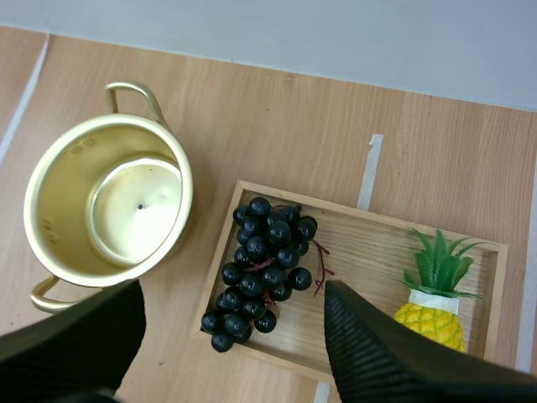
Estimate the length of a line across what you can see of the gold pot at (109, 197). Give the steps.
Physical span ≈ 16.5 cm
Edge pixels: (25, 229), (183, 150)
Apparent span = √((183 - 25)² + (229 - 150)²) = 177 px
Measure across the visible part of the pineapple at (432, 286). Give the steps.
Physical span ≈ 6.0 cm
Edge pixels: (404, 281), (479, 296)
Apparent span = √((479 - 404)² + (296 - 281)²) = 76 px
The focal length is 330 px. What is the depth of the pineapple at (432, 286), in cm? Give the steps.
Depth = focal length × physical span / apparent span = 330 × 6.0 / 76 = 26.1 cm
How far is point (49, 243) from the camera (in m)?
0.304
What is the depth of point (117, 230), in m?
0.364
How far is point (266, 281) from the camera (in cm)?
27.5
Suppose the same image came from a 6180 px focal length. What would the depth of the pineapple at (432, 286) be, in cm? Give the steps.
Depth = focal length × physical span / apparent span = 6180 × 6.0 / 76 = 487.9 cm
